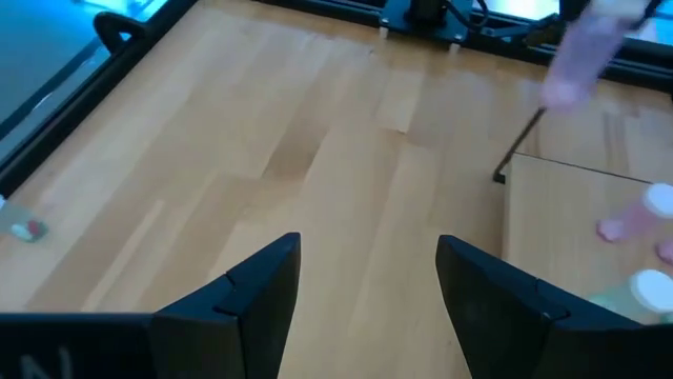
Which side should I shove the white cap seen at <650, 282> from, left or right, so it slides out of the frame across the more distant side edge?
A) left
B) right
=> B
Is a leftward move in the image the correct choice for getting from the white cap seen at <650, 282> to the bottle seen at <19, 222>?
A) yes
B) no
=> A
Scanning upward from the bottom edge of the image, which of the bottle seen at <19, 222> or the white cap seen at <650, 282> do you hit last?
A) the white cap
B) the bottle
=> B
